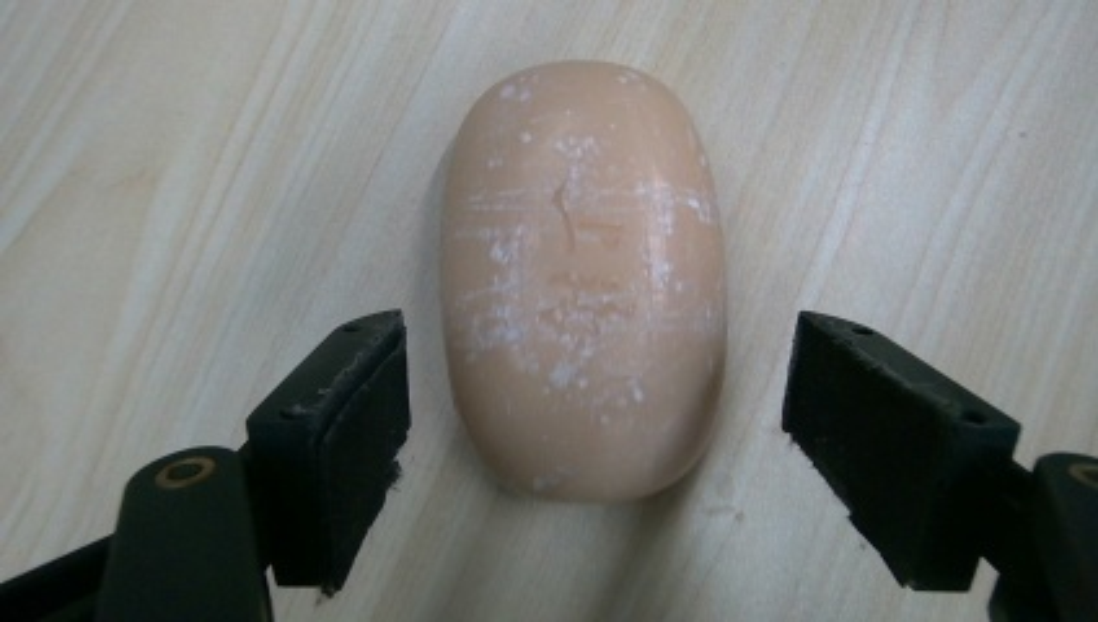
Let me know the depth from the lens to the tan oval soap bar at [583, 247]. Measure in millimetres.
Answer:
106mm
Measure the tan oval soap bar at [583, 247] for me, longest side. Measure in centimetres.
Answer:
8.8cm
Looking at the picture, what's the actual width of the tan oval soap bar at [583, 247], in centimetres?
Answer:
5.6cm
